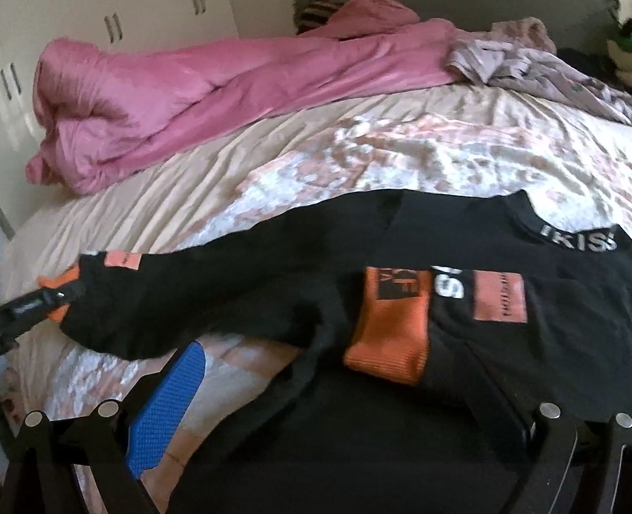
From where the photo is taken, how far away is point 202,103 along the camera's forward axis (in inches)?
26.45

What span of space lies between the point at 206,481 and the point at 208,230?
0.269 metres

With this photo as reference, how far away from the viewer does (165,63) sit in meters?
0.561

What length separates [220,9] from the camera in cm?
192.1

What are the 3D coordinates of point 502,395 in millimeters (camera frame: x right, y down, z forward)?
(52, 39, 69)

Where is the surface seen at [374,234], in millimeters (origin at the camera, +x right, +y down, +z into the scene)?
(49, -19, 258)

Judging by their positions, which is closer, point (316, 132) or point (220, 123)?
point (316, 132)

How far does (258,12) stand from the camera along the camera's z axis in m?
1.928

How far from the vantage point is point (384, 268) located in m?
0.238

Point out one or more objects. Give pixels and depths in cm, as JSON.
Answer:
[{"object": "pink duvet", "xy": [211, 88], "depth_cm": 68.0}, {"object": "black sweatshirt", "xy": [557, 345], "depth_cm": 15.8}]

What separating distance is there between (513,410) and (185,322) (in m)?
0.230

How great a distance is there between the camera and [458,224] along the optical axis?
0.253 meters

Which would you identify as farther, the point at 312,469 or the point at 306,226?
the point at 306,226

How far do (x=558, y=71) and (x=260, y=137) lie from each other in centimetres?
86.5

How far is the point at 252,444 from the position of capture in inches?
5.93

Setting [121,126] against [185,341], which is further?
[121,126]

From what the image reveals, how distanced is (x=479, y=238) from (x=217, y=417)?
0.829 feet

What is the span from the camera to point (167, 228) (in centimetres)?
38.0
